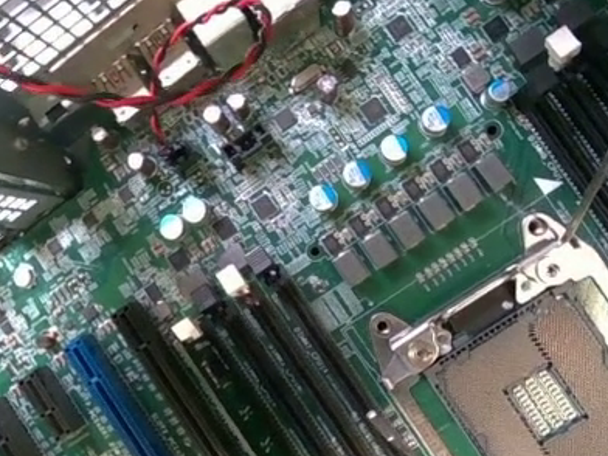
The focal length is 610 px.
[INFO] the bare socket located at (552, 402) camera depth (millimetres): 194
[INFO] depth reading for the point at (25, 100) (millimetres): 177
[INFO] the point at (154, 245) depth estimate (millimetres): 204
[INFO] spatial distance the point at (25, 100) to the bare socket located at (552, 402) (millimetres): 186
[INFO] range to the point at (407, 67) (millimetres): 201
